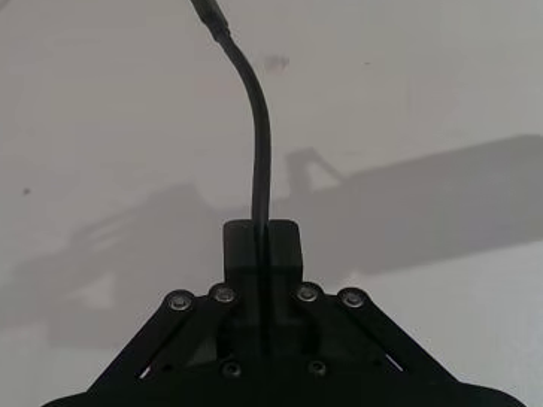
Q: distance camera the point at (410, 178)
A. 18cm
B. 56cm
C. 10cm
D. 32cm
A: D
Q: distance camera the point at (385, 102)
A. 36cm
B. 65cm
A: A
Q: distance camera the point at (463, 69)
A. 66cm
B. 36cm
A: B
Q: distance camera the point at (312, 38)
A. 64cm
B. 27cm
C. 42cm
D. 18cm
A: C
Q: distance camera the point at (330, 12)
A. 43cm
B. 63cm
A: A
